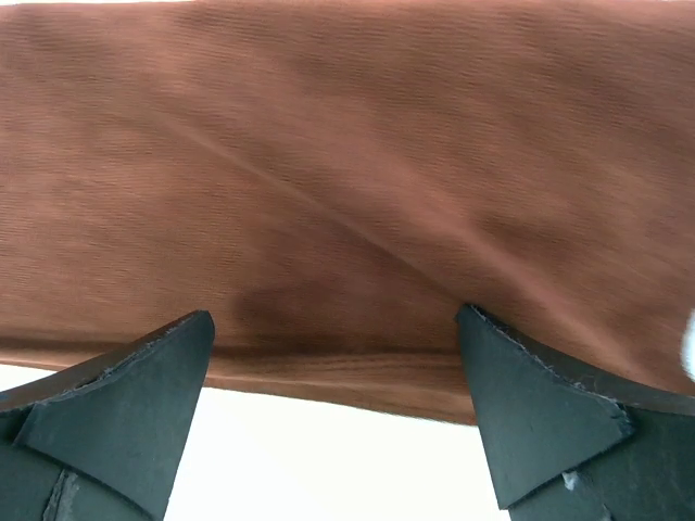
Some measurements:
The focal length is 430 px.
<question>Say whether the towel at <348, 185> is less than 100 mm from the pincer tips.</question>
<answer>yes</answer>
